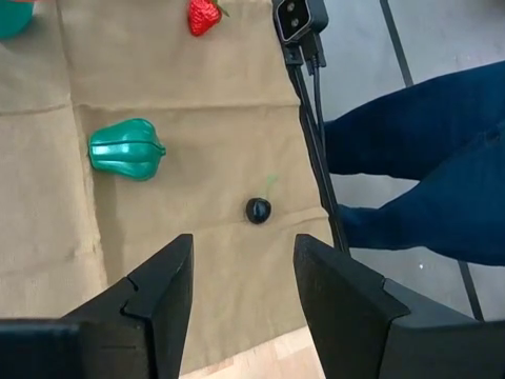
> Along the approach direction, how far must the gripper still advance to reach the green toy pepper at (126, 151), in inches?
Around 6.3 inches forward.
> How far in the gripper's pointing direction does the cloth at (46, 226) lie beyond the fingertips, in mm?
133 millimetres along the approach axis.
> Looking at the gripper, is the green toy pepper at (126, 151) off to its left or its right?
Easy: left.
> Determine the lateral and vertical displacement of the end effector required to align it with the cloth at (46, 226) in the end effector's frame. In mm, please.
To center the cloth at (46, 226) on the tool axis, the gripper moves 140 millimetres left and 55 millimetres down.
